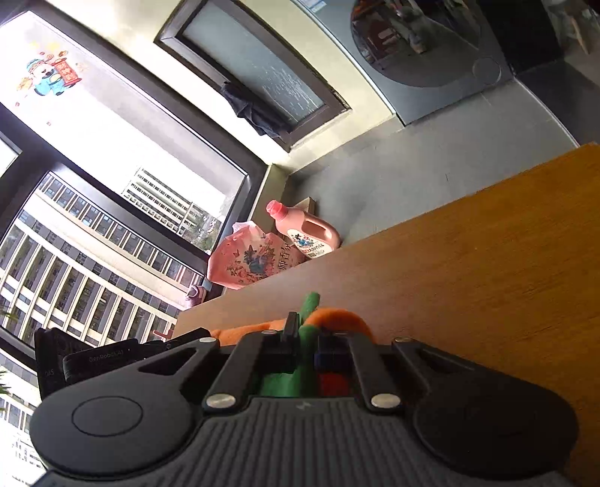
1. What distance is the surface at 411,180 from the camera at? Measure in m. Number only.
1.010
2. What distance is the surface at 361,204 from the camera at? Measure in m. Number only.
1.152
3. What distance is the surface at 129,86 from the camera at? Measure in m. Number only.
1.123
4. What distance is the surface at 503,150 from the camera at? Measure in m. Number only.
0.743
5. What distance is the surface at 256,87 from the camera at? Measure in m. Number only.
1.242
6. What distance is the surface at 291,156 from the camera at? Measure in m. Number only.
1.548
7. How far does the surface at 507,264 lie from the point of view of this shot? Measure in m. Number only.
0.138
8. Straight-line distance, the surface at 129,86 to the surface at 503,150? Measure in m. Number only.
1.785
